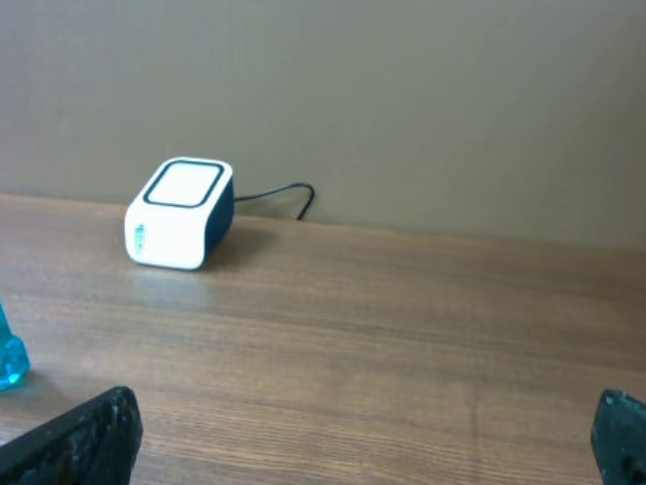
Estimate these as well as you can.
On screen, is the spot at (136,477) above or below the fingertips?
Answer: below
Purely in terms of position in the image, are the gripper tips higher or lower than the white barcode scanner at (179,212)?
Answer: lower
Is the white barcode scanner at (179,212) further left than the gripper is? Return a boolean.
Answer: true
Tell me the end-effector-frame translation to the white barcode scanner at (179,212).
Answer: left 20.0 centimetres, down 11.0 centimetres and forward 38.7 centimetres
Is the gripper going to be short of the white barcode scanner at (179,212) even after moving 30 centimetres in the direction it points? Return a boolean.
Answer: true
